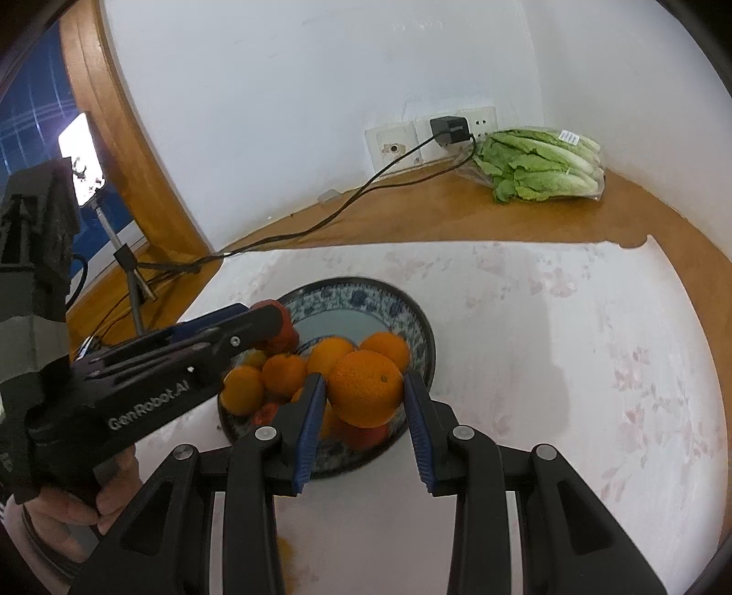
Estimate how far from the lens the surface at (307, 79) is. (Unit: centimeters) 32.4 centimeters
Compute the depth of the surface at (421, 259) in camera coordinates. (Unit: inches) 11.0 inches
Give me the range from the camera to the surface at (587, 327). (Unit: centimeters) 16.6 centimeters
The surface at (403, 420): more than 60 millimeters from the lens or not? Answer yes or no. Yes
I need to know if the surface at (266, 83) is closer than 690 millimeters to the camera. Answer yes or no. Yes
